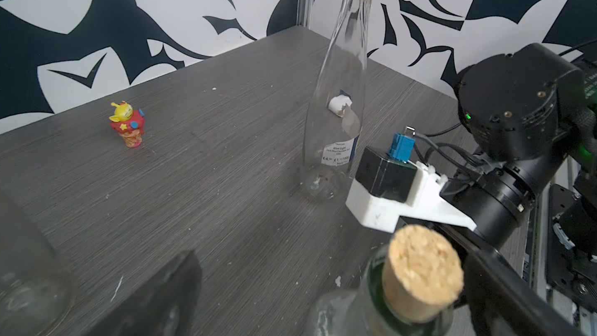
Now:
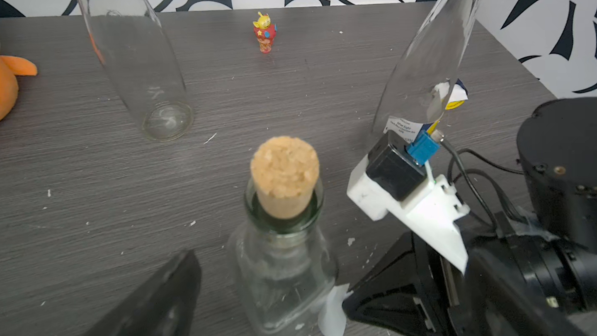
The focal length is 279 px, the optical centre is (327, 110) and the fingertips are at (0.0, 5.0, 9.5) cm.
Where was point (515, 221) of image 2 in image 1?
[478, 166]
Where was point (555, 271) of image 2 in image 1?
[513, 185]
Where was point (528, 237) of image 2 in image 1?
[490, 172]
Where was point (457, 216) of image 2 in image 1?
[440, 187]
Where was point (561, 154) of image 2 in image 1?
[501, 102]
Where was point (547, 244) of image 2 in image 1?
[500, 170]
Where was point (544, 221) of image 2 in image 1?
[495, 155]
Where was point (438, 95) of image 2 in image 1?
[346, 108]
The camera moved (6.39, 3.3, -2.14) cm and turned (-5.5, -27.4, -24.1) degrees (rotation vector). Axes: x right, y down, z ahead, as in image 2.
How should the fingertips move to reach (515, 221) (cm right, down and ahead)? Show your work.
Match in image 1: (478, 166)
Lens distortion: small
Without the rotation = (478, 166) rotated by (5.5, 27.4, 24.1) degrees = (660, 277)
Shift in x = 660 − 515 = 145 px
Pixels from centre = 660 − 327 = 333 px
Depth = (focal length × move right − pixels from centre × move ahead) ÷ shift = (279 × 6.39 − 333 × (-2.14)) ÷ 145 = (1782.81 − (-712.62)) ÷ 145 = 2495.43 ÷ 145 = 17.2 cm
Right of the camera ≈ 11.6 cm
Down from the camera ≈ 6.5 cm
Offset = (right, down, depth) − fingertips = (11.6, 6.5, 17.2) − (0.0, 5.0, 9.5) = (11.6, 1.5, 7.7) cm
Would closing now pinch that exact spot? no
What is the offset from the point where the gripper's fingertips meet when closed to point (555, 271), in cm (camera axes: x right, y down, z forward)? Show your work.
Match in image 1: (513, 185)
Lens distortion: small
Without the rotation = (513, 185) rotated by (5.5, 27.4, 24.1) degrees = (714, 336)
Shift in x = 714 − 555 = 159 px
Pixels from centre = 714 − 327 = 387 px
Depth = (focal length × move right − pixels from centre × move ahead) ÷ shift = (279 × 6.39 − 387 × (-2.14)) ÷ 159 = (1782.81 − (-828.18)) ÷ 159 = 2610.99 ÷ 159 = 16.4 cm
Right of the camera ≈ 13.5 cm
Down from the camera ≈ 9.0 cm
Offset = (right, down, depth) − fingertips = (13.5, 9.0, 16.4) − (0.0, 5.0, 9.5) = (13.5, 4.0, 6.9) cm
Would closing now pinch that exact spot? no
